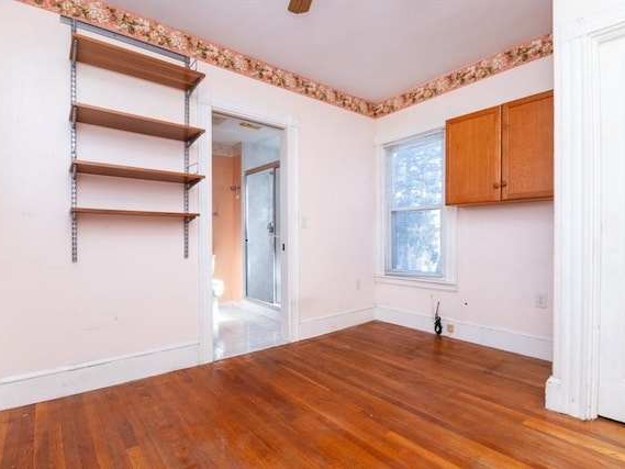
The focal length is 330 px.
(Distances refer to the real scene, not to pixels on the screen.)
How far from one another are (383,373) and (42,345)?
2.27m

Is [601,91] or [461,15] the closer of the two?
[601,91]

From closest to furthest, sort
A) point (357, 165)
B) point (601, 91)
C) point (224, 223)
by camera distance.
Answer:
point (601, 91)
point (357, 165)
point (224, 223)

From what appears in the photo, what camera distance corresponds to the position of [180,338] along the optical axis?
2.56m

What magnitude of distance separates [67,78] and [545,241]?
12.1 feet

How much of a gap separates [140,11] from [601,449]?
3.70 metres

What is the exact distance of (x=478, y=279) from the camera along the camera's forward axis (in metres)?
3.18

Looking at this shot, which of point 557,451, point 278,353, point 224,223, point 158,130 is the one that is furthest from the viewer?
point 224,223

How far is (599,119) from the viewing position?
1888mm

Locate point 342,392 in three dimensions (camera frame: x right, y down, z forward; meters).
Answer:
(0.19, 1.03, 2.17)

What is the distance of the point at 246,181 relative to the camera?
500 centimetres

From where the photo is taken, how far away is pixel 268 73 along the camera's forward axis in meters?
3.08

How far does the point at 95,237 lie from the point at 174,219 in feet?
1.77

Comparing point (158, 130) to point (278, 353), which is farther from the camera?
point (278, 353)

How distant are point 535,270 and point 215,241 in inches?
156

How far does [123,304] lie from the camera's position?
2309mm

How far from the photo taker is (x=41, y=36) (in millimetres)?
2015

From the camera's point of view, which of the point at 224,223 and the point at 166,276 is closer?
the point at 166,276

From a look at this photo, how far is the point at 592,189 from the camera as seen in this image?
6.18ft

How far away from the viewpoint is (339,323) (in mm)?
3638

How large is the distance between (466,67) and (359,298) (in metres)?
2.58

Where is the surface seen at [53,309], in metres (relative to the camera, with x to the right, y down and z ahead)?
(-1.64, 0.47, 2.05)

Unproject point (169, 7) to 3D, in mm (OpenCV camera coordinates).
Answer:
(-980, -1556, 2251)
